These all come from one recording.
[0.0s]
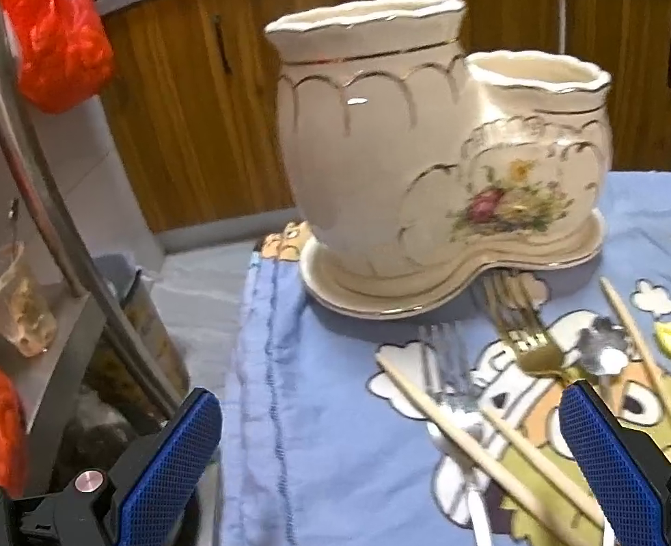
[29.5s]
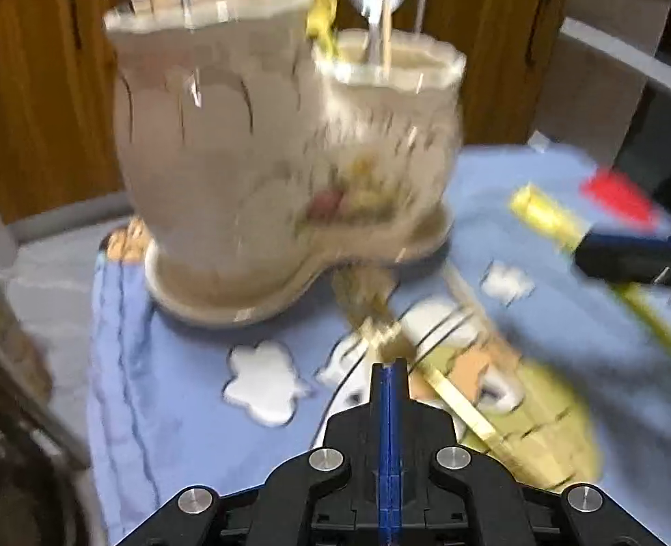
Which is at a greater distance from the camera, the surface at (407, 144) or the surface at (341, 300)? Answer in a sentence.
I'd go with the surface at (341, 300).
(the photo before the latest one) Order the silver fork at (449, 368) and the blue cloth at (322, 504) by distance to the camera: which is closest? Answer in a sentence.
I'd say the blue cloth.
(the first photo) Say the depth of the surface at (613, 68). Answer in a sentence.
The depth is 659 millimetres.
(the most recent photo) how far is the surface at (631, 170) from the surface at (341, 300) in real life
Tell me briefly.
Looks like 537 millimetres.
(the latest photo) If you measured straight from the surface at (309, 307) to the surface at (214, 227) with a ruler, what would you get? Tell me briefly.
Around 81 millimetres, point to point.
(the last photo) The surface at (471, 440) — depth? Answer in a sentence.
The camera is 169 millimetres from the surface at (471, 440).
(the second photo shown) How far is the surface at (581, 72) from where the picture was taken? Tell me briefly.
Depth: 527 millimetres.
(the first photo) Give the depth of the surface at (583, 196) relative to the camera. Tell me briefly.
Somewhere near 179 millimetres.
